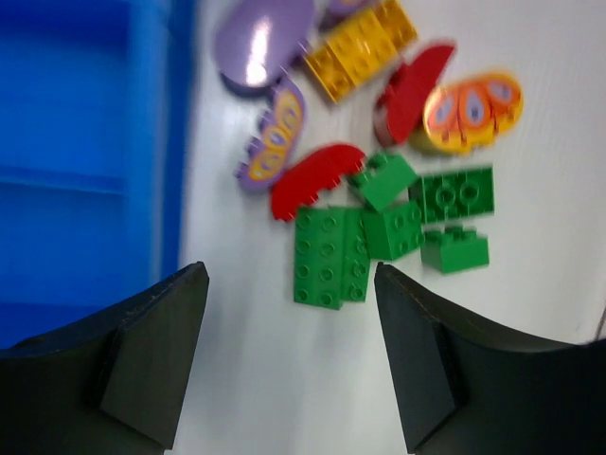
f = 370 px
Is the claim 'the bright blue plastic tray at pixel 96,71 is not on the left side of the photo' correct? no
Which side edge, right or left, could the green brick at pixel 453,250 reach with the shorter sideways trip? right
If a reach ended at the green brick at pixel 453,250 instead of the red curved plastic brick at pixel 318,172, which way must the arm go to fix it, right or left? left
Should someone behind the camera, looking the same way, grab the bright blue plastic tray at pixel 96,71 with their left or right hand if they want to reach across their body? right
